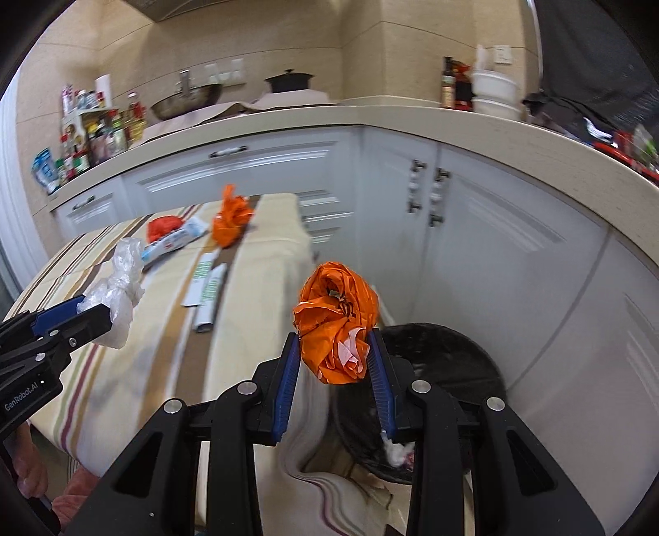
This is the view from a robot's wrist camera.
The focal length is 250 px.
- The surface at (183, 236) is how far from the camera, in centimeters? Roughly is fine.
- 32 cm
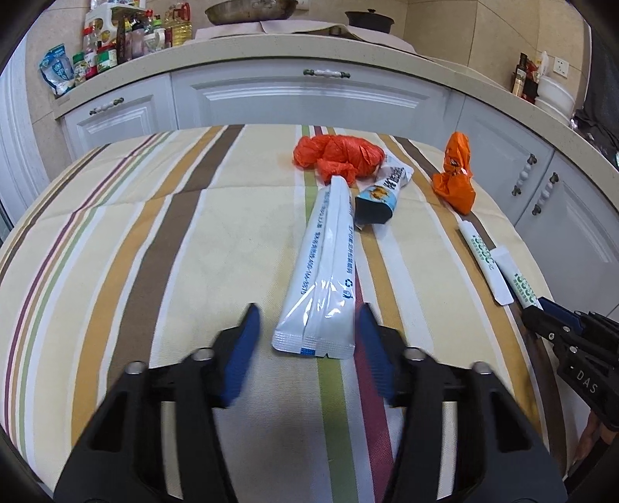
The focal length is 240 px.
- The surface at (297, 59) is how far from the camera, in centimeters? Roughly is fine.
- 44 cm
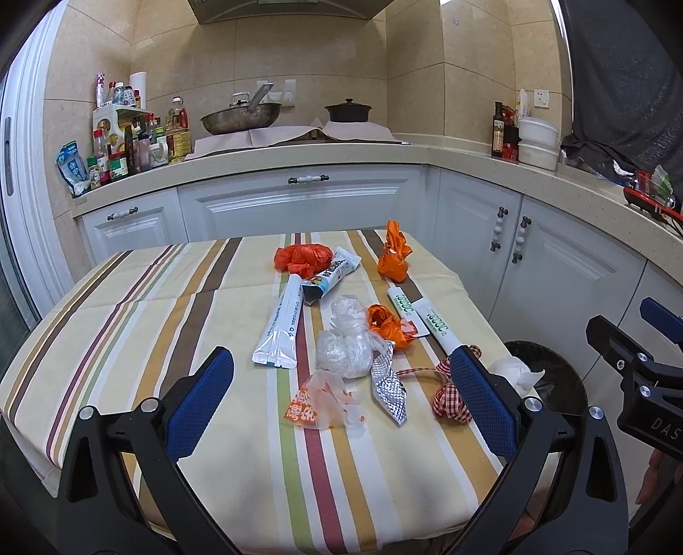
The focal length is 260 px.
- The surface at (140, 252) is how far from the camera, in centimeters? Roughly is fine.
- 49 cm
